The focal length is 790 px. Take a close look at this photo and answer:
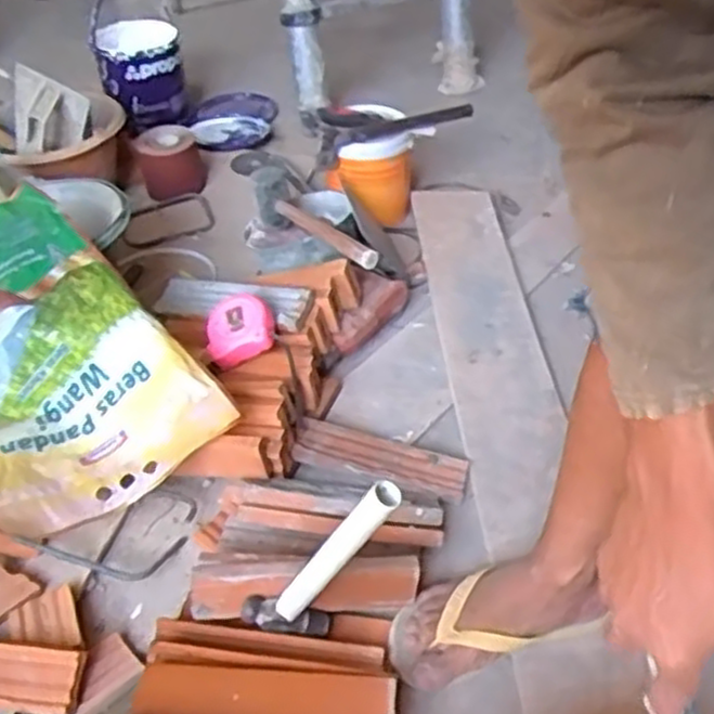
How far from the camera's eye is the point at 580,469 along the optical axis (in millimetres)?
710

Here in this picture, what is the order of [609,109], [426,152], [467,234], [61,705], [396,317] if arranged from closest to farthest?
[609,109] < [61,705] < [396,317] < [467,234] < [426,152]

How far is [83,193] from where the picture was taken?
1165mm

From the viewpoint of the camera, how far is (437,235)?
1.329 m

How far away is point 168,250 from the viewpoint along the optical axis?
134.9 cm

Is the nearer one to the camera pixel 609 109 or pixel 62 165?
pixel 609 109

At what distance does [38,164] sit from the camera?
123.8 cm

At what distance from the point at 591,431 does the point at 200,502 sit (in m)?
0.482

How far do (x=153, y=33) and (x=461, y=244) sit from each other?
2.548ft

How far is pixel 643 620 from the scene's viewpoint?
0.405 meters

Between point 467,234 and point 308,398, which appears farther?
point 467,234

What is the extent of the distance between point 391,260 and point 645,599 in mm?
937

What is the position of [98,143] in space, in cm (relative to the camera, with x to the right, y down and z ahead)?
(-42.7, -35.1, 133.7)

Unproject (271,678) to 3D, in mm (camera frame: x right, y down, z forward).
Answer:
(-79, 297, 724)

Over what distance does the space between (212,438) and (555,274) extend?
66.4 centimetres

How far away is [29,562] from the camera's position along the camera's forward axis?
0.883 meters

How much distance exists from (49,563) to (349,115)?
86.4cm

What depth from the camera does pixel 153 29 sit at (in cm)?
159.6

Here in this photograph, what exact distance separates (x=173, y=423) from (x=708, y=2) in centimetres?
70.9

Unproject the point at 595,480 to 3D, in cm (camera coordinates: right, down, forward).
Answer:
(21.2, 11.0, 69.8)

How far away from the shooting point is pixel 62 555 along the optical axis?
0.880 m

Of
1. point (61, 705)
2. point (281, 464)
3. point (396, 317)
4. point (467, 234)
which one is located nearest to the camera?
point (61, 705)

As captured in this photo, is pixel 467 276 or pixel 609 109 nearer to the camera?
pixel 609 109
